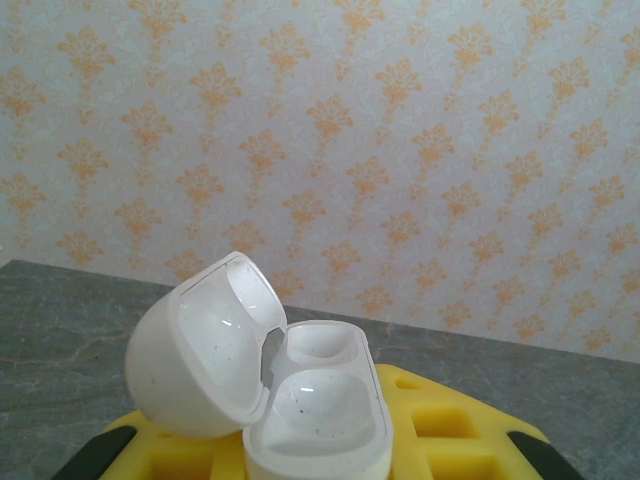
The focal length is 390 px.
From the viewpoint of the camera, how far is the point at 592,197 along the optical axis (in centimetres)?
57.7

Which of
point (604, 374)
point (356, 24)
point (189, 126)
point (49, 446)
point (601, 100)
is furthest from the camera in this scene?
point (604, 374)

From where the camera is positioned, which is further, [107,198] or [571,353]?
[571,353]

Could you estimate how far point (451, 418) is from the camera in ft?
0.229

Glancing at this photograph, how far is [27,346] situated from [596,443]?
690 millimetres

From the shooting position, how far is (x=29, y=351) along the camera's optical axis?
0.405 m

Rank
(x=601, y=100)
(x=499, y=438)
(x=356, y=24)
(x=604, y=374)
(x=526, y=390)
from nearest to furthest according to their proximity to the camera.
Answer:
(x=499, y=438), (x=356, y=24), (x=601, y=100), (x=526, y=390), (x=604, y=374)

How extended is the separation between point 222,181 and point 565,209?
500mm

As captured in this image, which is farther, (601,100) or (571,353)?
(571,353)

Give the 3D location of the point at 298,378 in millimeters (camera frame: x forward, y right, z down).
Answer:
(68, -3, 24)

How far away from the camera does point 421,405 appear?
70 millimetres

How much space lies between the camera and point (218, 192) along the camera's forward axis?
1.708ft

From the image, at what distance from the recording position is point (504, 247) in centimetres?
60.0

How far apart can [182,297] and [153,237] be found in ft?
1.702

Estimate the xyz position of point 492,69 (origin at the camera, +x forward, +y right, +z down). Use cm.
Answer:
(48.7, 22.1, -21.4)

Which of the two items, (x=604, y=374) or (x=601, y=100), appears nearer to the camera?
(x=601, y=100)

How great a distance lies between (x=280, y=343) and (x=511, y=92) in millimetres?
536

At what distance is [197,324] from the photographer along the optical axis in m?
0.060

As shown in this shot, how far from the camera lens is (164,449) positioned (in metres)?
0.061

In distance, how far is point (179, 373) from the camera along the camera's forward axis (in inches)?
2.13

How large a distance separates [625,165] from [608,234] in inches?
4.34

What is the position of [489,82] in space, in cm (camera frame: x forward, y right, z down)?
(49.3, 22.0, -20.0)

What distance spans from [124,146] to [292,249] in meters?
0.255
